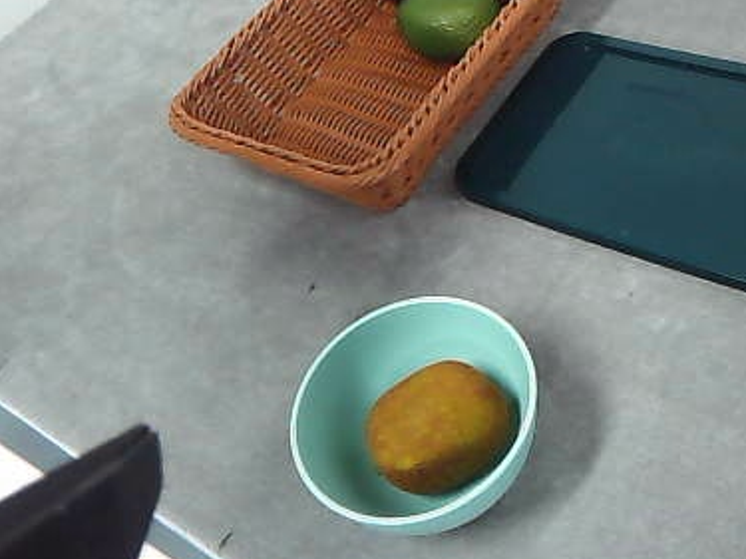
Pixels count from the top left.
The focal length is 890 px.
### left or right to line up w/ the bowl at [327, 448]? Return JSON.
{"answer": "left"}

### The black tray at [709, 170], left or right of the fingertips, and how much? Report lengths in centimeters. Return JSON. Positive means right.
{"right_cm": 13.1}

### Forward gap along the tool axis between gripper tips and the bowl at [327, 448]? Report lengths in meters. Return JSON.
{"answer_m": 0.268}

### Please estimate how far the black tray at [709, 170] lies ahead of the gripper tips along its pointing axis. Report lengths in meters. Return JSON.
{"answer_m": 0.410}

